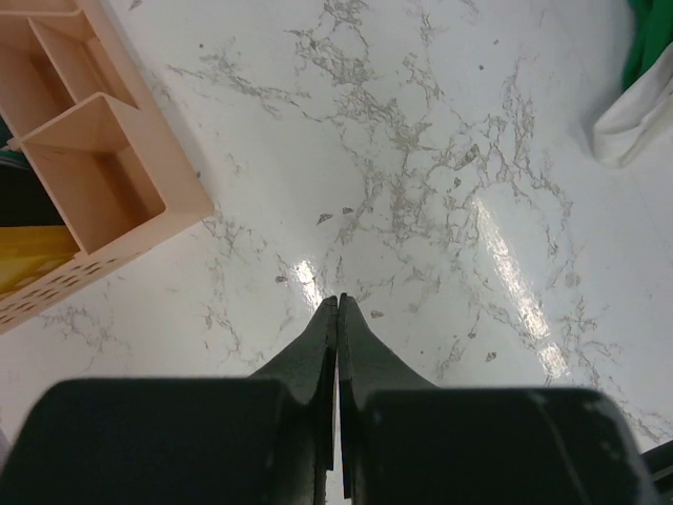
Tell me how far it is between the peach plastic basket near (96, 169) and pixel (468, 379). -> It comes to 34.8 cm.
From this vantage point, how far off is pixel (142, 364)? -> I'd say 35.9 cm.
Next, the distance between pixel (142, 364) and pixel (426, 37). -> approx 36.3 cm
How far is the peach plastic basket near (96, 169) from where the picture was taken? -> Maybe 31.8 cm.
